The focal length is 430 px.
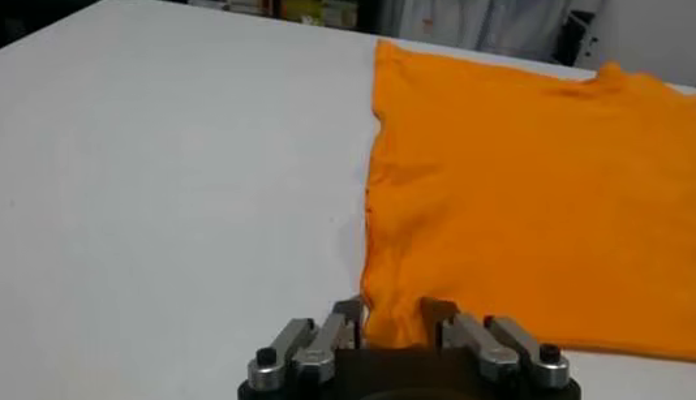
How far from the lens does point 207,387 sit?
0.187 m

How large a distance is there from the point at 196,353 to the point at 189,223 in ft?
0.302

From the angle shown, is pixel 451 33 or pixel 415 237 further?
pixel 451 33

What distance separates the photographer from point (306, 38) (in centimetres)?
56.2

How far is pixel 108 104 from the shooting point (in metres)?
0.368

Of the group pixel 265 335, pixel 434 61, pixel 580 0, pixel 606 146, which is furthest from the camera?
pixel 580 0

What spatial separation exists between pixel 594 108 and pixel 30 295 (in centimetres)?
55.6

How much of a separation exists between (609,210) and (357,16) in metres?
1.659

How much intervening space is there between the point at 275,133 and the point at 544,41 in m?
1.928

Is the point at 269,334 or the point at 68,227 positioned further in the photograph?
the point at 68,227

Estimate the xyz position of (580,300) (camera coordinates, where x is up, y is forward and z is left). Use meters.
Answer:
(-0.060, 0.246, -0.139)

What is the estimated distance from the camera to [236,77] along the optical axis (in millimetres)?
440

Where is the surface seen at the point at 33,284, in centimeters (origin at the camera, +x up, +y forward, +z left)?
(-4.2, 22.0, 15.6)

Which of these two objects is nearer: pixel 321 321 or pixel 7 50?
pixel 321 321

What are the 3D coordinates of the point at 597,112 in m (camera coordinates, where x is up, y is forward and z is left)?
(0.103, 0.488, -0.296)

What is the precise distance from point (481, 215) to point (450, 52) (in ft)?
1.238

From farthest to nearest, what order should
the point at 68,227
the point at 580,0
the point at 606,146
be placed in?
the point at 580,0, the point at 606,146, the point at 68,227

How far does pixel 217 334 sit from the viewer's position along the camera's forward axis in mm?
209

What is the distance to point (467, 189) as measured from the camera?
325mm

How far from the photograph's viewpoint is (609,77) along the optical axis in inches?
22.69

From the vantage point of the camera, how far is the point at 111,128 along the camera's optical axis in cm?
34.0

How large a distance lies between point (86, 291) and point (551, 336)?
242 mm

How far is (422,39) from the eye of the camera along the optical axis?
1569mm
